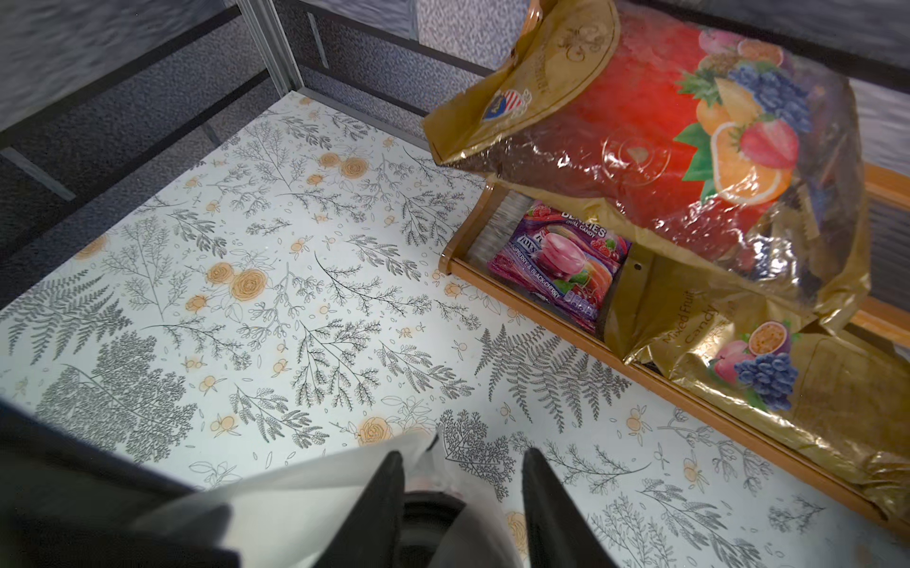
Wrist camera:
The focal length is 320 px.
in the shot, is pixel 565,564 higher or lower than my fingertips Pixel 565,564 is lower in the shot.
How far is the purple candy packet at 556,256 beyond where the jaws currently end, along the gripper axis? Still 26.5 cm.
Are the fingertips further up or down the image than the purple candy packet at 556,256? The fingertips are further down in the image.
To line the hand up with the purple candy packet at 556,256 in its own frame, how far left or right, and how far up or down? You'd move 10.3 cm to the right and 4.0 cm down.
